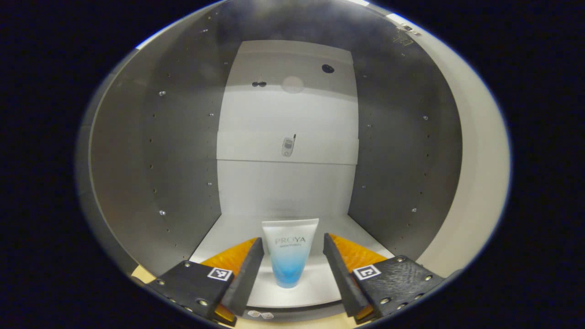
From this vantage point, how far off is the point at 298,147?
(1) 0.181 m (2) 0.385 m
2
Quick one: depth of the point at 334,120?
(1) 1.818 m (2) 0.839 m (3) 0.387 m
3
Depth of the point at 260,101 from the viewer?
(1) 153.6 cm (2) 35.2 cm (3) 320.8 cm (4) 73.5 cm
2
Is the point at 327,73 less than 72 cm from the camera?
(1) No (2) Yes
2
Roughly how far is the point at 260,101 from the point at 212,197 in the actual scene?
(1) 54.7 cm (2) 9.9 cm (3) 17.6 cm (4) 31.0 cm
4
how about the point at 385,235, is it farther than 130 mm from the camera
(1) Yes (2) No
1
